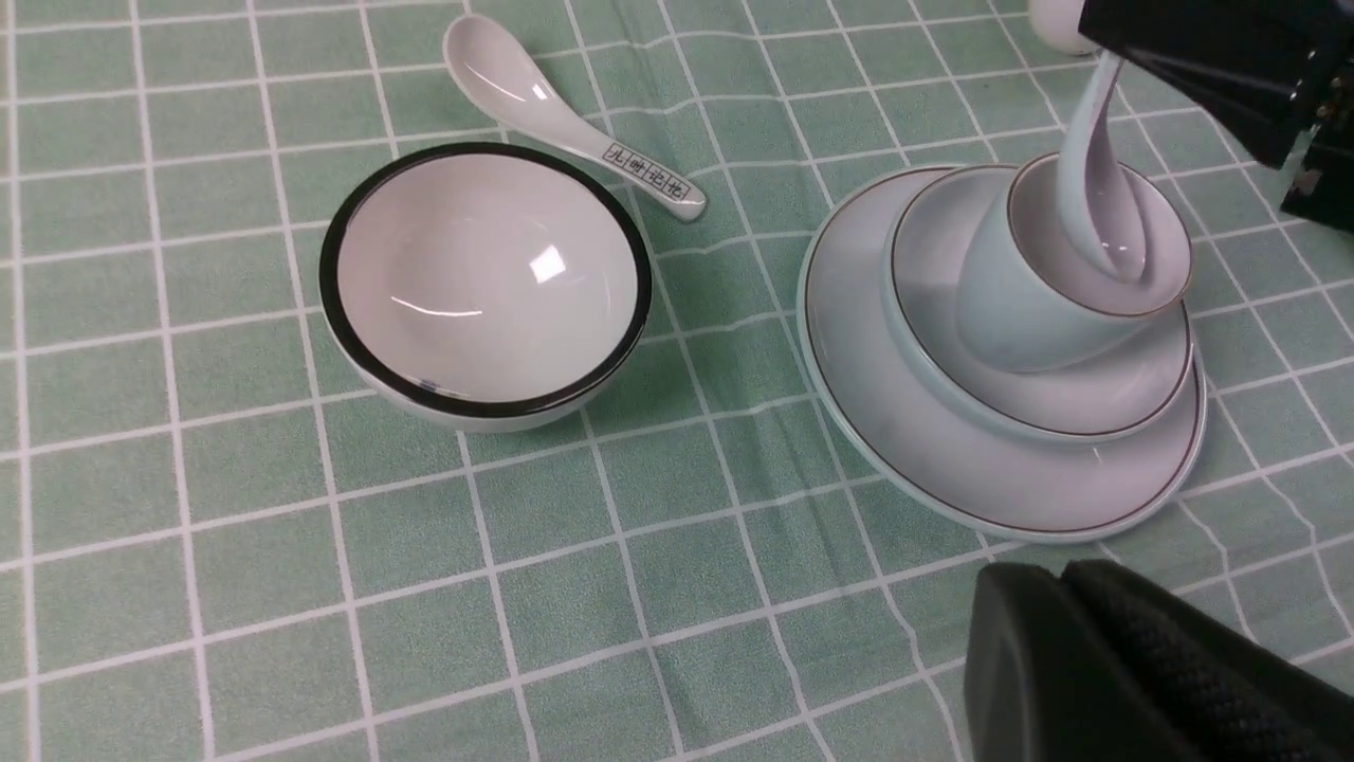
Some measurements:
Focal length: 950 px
Operator: width of the white bowl seen at (487, 289)? No need to be exact.
Robot: 11 centimeters
Operator: i need the depth for the white bowl seen at (487, 289)
No need to be exact.
Robot: 36 centimeters
